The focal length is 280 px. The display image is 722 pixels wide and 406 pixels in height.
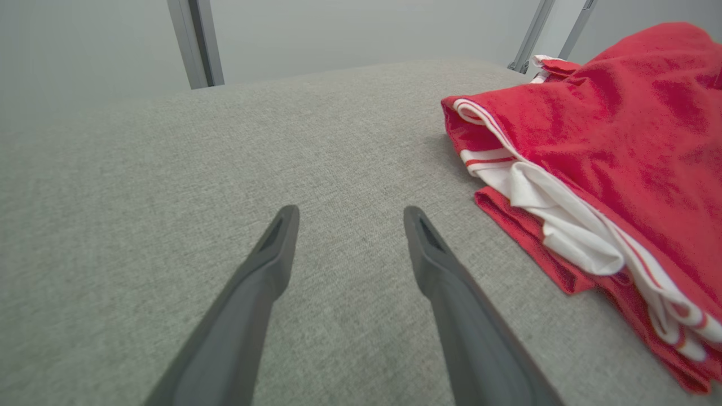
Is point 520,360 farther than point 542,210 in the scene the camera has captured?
No

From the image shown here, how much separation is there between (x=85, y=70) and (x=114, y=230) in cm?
48.5

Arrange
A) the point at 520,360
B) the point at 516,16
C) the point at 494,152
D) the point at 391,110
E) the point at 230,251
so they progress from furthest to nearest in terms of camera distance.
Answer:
the point at 516,16, the point at 391,110, the point at 494,152, the point at 230,251, the point at 520,360

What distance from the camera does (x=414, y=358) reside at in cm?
10.4

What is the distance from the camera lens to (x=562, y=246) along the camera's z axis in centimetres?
13.7

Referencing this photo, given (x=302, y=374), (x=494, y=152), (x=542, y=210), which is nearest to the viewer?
(x=302, y=374)

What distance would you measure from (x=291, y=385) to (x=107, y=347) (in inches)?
2.66

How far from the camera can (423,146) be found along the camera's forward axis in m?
0.206

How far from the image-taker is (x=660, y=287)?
0.371 feet

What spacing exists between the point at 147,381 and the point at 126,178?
0.386ft

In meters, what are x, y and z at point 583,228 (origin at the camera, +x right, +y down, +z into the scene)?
(0.114, 0.018, 0.137)

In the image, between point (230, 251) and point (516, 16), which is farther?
point (516, 16)

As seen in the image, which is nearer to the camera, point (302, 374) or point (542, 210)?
point (302, 374)

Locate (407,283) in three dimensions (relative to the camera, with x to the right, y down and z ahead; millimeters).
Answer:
(22, 40, 124)

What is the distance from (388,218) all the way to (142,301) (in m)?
0.114

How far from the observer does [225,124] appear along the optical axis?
20.6 centimetres

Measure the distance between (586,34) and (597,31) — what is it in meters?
0.032

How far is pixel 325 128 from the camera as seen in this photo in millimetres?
211

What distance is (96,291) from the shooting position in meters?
0.107

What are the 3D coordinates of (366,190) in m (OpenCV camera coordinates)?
(0.004, -0.002, 0.164)

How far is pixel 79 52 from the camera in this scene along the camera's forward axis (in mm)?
404

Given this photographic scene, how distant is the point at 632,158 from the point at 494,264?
0.336 feet

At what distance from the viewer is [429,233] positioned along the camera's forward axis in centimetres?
8.9
